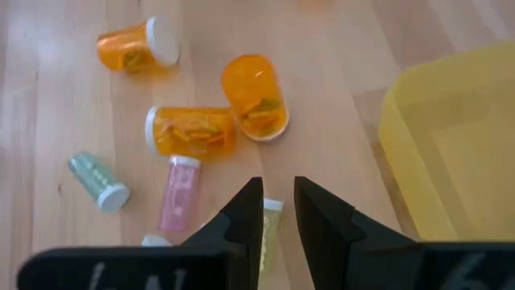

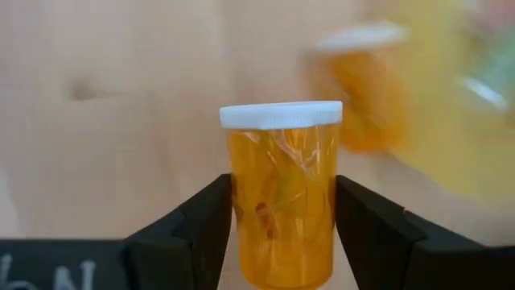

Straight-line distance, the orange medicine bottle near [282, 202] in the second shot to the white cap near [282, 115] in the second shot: 3.0 cm.
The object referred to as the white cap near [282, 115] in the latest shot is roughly 4.4 cm long.
